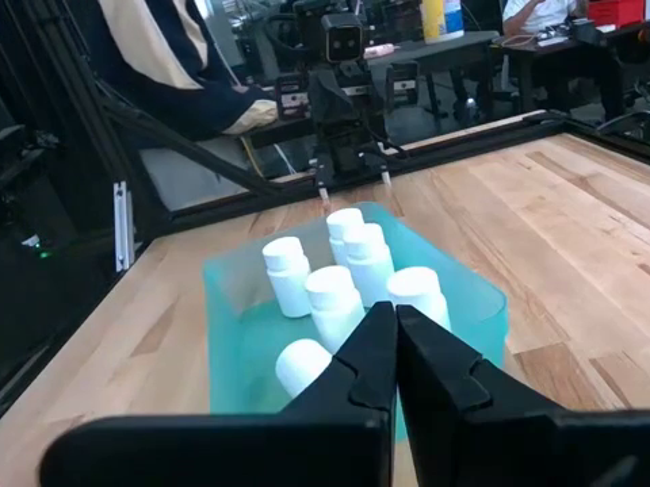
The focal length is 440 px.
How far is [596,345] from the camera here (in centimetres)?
28.5

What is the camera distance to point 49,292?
31.63 inches

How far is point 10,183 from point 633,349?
92.2 centimetres

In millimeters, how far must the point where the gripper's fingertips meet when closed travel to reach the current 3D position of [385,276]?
276

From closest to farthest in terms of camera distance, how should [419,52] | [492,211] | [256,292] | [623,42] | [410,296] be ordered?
[410,296]
[256,292]
[492,211]
[419,52]
[623,42]

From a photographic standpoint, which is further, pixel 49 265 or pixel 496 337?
pixel 49 265

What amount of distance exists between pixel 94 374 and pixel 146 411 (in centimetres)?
11.1

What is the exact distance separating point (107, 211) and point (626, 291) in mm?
828

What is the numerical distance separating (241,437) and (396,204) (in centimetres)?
60.0

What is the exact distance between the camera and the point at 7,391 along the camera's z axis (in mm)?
442

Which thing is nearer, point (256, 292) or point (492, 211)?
point (256, 292)

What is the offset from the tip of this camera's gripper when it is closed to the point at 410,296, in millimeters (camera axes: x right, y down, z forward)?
(37, 16, 173)

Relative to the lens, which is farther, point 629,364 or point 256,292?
point 256,292

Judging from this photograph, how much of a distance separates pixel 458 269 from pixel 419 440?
0.23 metres

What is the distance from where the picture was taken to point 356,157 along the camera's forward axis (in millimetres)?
725

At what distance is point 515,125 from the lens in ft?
2.51

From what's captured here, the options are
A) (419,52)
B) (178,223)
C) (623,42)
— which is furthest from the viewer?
(623,42)

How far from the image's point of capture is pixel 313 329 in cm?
40.0

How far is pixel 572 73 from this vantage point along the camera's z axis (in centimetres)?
268.3

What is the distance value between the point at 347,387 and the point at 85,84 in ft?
2.47

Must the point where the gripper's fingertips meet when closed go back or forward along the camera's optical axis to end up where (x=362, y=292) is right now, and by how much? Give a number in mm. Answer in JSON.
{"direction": "forward", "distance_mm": 292}

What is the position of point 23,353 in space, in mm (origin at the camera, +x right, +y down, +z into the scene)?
(-339, 125, 515)

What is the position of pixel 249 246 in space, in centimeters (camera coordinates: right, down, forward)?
(-7.4, 0.3, 44.3)

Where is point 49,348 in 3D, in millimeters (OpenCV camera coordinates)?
(-306, 117, 507)

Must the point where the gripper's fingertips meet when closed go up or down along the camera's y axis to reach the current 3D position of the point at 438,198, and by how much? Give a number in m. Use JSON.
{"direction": "up", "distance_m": 0.083}

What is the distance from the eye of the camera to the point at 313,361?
0.961ft

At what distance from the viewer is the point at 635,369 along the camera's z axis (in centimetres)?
25.8
